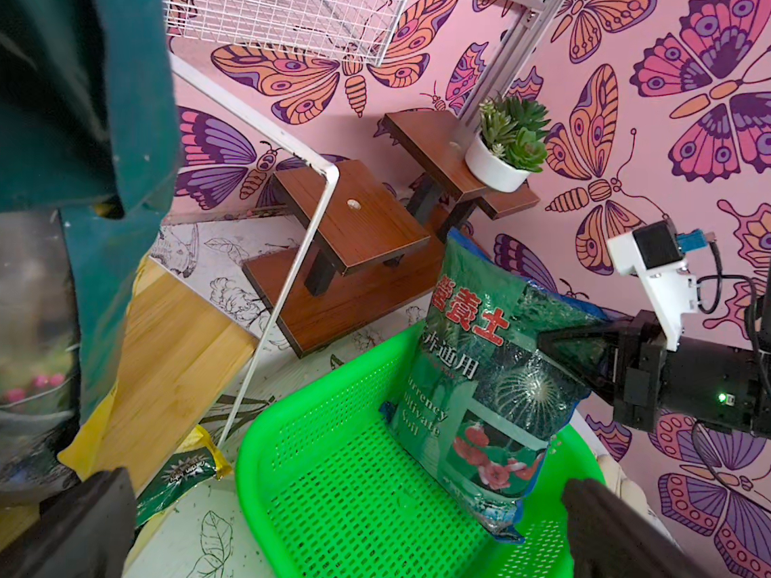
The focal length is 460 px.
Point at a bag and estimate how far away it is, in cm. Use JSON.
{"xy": [488, 400], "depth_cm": 44.5}
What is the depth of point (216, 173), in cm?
64.7
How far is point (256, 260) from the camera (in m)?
0.64
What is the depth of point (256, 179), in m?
0.69
